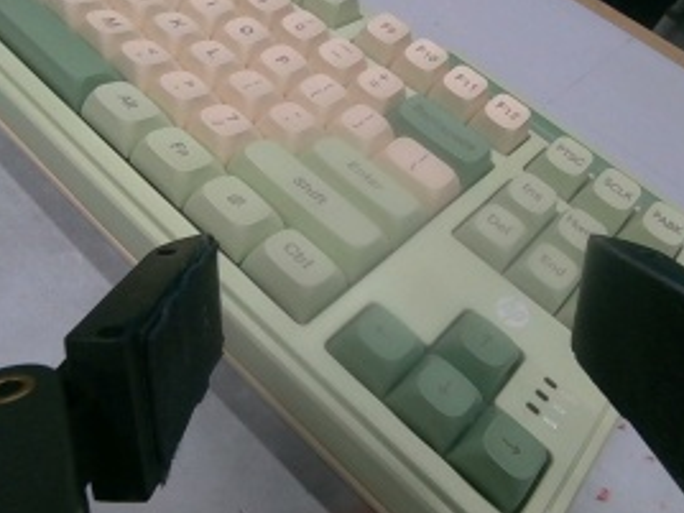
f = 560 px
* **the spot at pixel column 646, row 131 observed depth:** 0.299 m
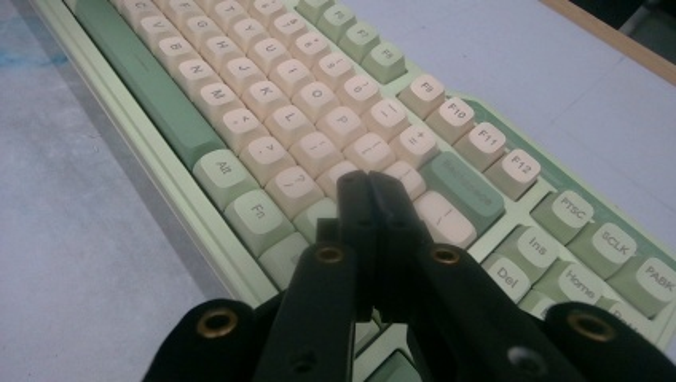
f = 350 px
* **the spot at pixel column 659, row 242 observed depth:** 0.151 m
